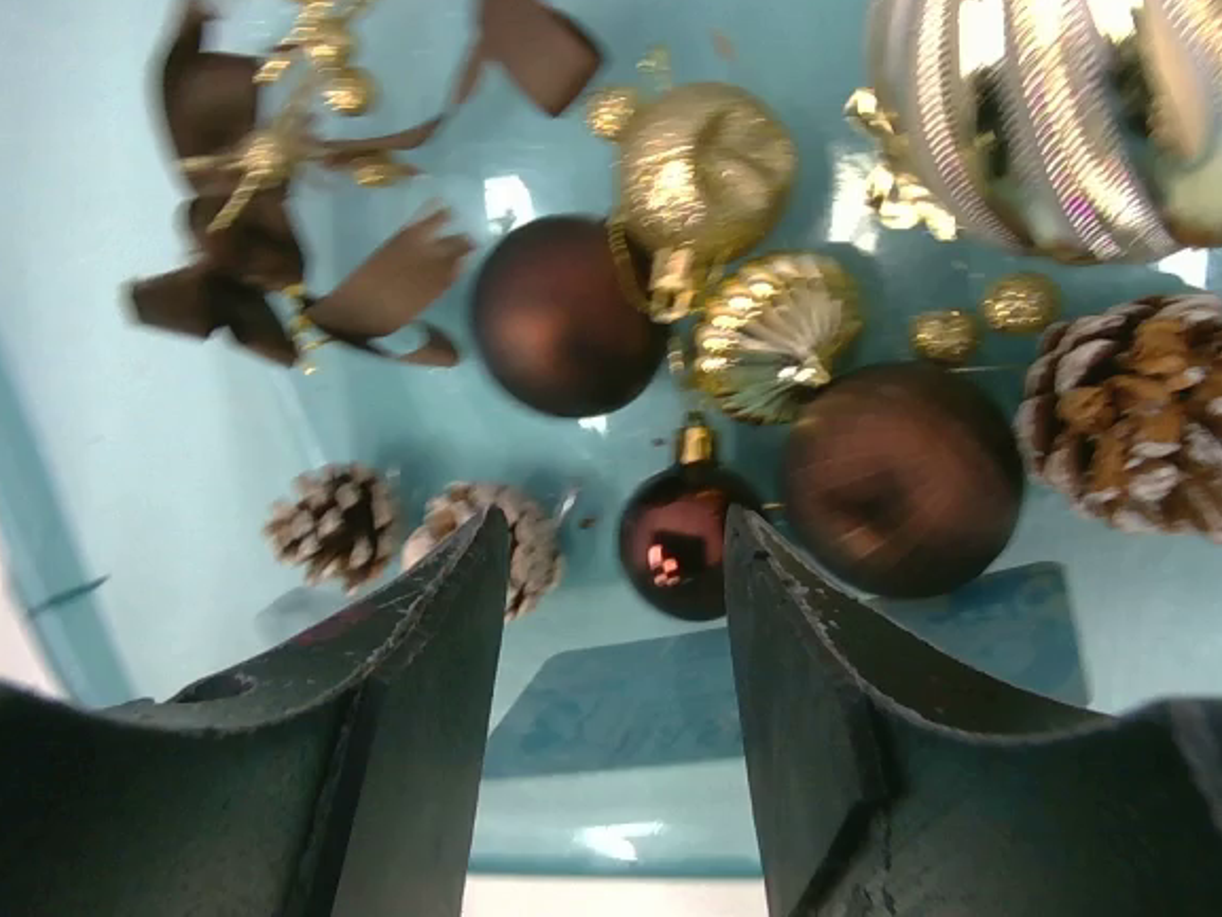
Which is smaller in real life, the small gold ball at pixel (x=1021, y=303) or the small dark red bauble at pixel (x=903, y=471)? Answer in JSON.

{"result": "small gold ball"}

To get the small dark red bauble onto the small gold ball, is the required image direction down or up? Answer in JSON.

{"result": "up"}

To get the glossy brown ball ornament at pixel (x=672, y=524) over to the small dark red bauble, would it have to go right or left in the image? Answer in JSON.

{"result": "right"}

